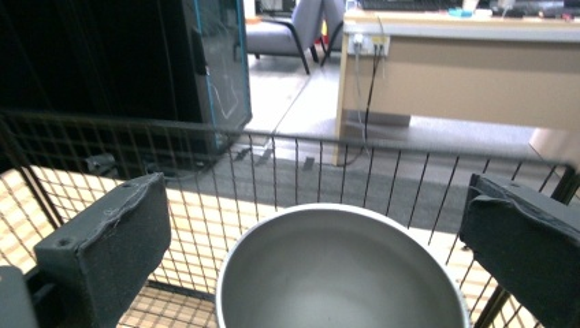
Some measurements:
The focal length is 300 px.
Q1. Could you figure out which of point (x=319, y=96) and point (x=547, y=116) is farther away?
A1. Point (x=319, y=96)

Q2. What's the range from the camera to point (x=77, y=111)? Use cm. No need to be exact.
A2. About 121 centimetres

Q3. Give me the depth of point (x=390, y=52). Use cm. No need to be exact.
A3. About 127 centimetres

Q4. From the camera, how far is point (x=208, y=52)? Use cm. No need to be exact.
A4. About 144 centimetres

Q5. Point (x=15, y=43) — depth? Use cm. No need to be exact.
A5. About 98 centimetres

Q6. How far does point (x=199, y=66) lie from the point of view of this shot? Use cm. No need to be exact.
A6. About 125 centimetres

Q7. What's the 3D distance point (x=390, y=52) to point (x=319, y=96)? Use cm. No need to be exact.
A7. About 127 centimetres

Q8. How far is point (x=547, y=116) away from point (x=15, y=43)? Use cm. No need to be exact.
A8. About 204 centimetres

